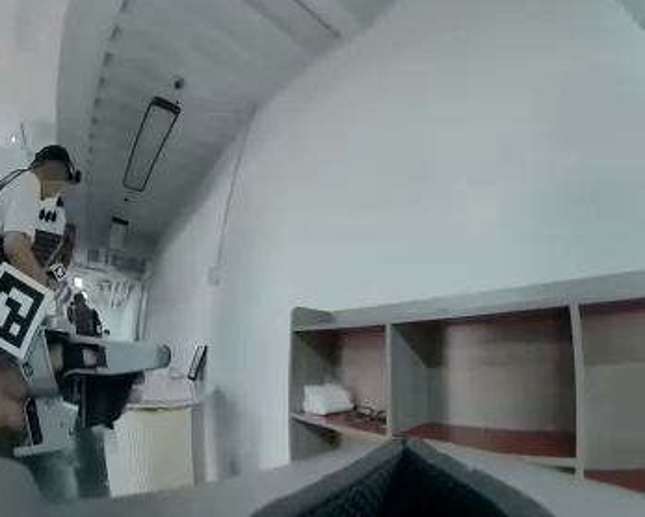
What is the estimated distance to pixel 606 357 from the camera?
0.271m

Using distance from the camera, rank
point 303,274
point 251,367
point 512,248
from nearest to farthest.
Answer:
1. point 512,248
2. point 303,274
3. point 251,367

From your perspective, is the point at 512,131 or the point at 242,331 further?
the point at 242,331

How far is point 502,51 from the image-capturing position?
23.46 inches

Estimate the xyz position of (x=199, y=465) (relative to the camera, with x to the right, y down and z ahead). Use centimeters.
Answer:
(-75.4, 109.2, 132.3)

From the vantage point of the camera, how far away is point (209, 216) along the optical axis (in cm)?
208.6

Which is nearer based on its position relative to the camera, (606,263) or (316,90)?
(606,263)

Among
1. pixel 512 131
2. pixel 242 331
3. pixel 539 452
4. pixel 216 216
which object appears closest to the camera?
pixel 539 452

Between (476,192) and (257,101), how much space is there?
1.901 metres

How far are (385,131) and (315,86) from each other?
0.751 meters

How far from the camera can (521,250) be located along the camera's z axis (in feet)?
1.442

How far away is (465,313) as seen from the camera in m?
0.374

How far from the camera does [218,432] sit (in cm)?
125.0

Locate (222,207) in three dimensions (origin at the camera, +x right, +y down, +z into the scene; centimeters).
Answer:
(-65.4, -33.4, 188.5)

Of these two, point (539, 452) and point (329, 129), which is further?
point (329, 129)

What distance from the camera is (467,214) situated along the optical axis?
552mm

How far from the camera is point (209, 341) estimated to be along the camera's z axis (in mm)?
1532

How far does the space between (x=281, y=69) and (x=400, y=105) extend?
1247 millimetres

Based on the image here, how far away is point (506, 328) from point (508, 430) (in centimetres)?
19.2

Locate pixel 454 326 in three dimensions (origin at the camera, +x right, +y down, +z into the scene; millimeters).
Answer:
(259, 133, 502)

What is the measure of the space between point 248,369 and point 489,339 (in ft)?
3.173

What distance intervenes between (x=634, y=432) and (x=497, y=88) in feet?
2.646

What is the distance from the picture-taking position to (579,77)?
0.418 meters
